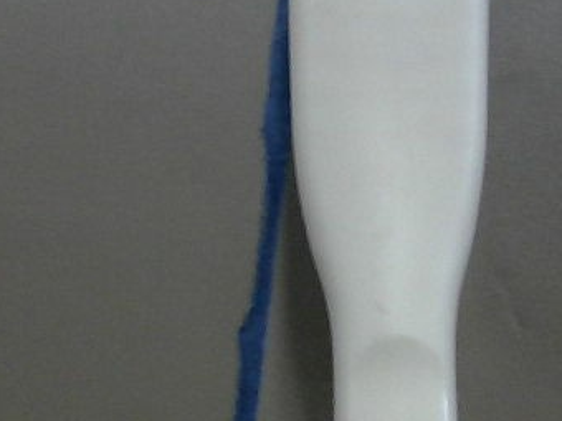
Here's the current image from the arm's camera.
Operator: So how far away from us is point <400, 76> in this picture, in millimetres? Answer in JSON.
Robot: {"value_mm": 176}
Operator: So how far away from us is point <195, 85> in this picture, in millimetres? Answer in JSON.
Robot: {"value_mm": 244}
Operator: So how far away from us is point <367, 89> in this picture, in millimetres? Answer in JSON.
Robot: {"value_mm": 176}
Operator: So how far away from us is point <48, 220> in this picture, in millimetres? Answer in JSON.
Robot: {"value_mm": 255}
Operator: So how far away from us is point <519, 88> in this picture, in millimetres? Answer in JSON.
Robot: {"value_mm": 221}
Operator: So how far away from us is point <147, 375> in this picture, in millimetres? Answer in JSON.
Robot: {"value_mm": 247}
